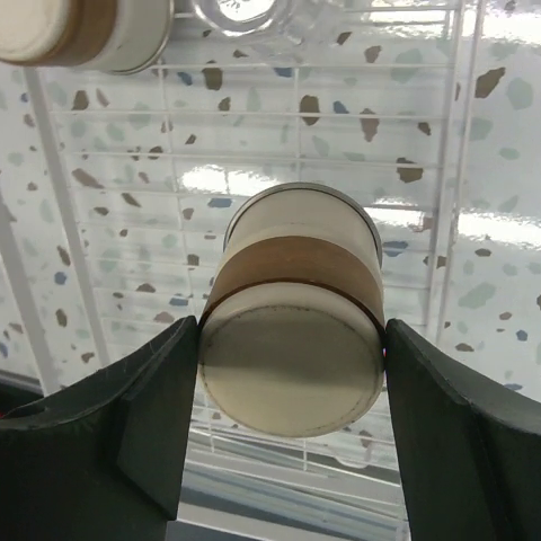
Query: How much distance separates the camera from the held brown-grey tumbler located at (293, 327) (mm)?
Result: 136 millimeters from the camera.
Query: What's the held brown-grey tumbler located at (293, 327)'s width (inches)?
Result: About 2.3 inches across.
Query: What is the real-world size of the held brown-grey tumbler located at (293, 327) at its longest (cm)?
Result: close to 10.6 centimeters
